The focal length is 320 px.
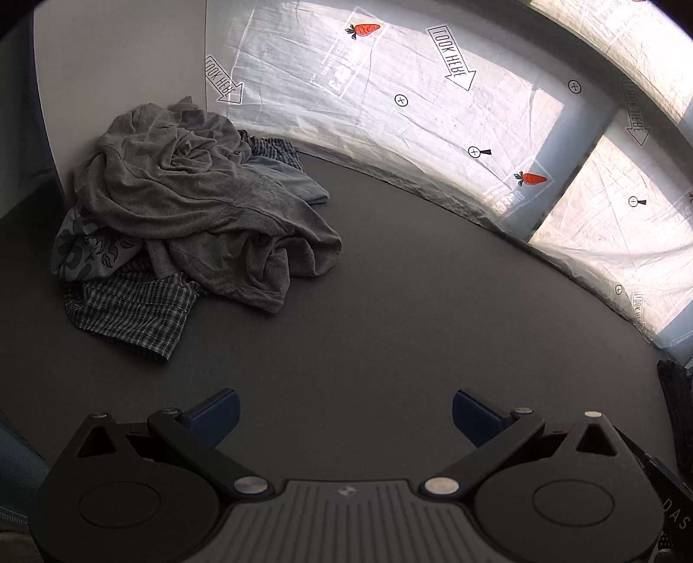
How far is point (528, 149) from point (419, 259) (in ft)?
1.155

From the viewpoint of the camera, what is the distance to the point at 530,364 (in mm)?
474

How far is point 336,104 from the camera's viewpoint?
60.2cm

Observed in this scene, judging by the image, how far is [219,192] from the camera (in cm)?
40.5

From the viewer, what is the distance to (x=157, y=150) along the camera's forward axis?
1.221 ft

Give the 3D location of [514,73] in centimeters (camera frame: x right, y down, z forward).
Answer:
(32.0, -45.7, 41.7)

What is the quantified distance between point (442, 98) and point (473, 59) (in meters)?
0.114

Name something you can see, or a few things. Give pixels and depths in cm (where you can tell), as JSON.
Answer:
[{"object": "white panel", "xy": [121, 64]}, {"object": "grey shirt", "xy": [194, 204], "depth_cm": 38.0}, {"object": "checked garment", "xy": [130, 312], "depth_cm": 34.1}, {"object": "dark table", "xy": [411, 312], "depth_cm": 47.5}]

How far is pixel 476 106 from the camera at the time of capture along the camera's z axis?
506 millimetres

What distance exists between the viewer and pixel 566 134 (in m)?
0.462

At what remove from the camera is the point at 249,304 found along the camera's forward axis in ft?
1.343

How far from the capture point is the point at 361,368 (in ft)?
1.315

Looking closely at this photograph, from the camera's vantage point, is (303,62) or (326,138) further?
(326,138)

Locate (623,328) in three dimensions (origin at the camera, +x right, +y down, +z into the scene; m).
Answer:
(0.784, 0.033, 0.658)

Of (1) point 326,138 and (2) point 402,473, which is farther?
(1) point 326,138

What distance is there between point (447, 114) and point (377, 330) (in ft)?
1.552

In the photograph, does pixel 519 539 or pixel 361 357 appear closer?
pixel 519 539

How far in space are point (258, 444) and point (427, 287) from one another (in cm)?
35.2
